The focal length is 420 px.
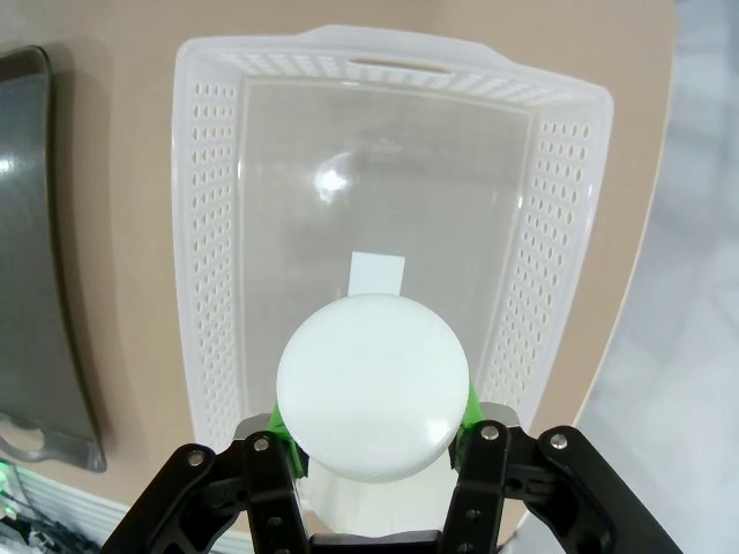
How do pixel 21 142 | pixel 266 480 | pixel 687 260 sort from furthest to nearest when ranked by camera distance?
pixel 687 260
pixel 21 142
pixel 266 480

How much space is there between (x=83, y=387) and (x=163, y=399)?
0.08 m

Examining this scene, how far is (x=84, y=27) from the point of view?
0.21 m

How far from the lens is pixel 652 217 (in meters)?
1.00

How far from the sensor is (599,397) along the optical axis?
117.0cm

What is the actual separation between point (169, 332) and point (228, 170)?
0.463ft

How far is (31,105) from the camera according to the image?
22.3 cm

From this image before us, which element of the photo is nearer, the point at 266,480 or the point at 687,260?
the point at 266,480

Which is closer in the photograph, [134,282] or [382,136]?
[382,136]

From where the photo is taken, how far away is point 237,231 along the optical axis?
0.881 feet

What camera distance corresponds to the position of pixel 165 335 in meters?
0.30

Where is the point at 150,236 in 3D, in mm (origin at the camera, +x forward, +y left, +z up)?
(270, 157, 36)

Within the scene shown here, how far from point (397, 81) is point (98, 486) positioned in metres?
0.51

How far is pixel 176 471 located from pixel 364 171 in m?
0.21

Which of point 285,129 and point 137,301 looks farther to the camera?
point 137,301

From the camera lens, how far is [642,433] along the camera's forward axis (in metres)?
0.96

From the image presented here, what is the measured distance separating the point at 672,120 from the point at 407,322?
1223mm

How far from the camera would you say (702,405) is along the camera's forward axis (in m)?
0.77

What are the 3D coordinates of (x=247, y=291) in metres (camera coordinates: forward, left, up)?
(0.287, 0.086, -0.004)

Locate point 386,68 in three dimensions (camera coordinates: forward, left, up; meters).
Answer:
(0.197, -0.008, 0.112)

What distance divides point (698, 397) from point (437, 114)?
1019 mm

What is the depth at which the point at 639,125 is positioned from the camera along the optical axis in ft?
0.80

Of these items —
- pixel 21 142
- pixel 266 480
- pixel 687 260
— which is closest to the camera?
pixel 266 480
